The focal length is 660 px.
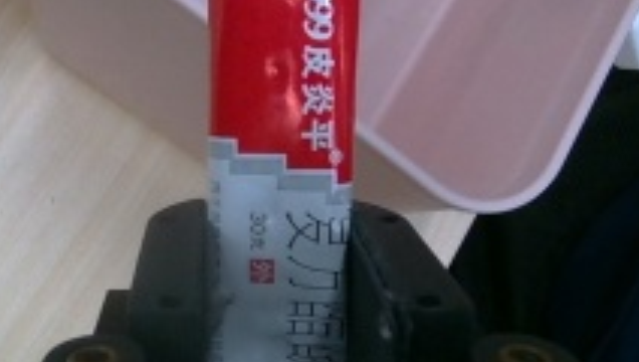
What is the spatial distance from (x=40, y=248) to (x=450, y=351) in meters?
0.20

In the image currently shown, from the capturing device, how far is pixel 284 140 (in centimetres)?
9.4

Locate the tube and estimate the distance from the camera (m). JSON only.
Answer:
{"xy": [281, 137], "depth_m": 0.094}

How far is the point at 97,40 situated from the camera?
0.20 meters

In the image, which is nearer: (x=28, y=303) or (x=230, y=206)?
(x=230, y=206)

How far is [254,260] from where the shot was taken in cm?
9.5

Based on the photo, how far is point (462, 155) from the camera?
22.3 cm

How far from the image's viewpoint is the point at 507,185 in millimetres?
177

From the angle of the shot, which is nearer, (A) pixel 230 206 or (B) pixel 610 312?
(A) pixel 230 206

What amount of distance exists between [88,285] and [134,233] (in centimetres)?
2.7

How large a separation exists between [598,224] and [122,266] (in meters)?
0.29

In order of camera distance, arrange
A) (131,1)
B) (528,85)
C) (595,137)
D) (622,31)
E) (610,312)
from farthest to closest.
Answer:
(595,137) > (610,312) > (528,85) > (622,31) > (131,1)

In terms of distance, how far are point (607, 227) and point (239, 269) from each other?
1.183ft

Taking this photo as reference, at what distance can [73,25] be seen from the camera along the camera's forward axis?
0.640 ft

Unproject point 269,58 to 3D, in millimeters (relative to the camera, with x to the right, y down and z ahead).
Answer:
(-7, -17, 92)

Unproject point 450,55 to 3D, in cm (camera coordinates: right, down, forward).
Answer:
(5.5, -5.4, 30.0)

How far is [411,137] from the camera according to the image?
27.9 centimetres

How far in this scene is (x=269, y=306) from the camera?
95 mm
